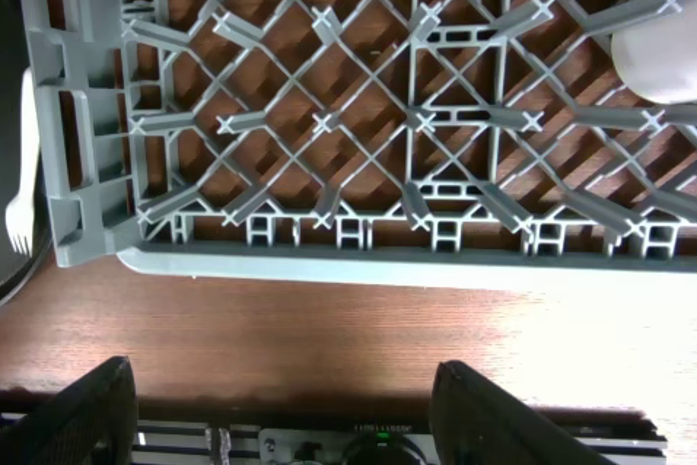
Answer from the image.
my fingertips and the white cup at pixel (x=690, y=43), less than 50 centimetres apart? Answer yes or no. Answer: yes
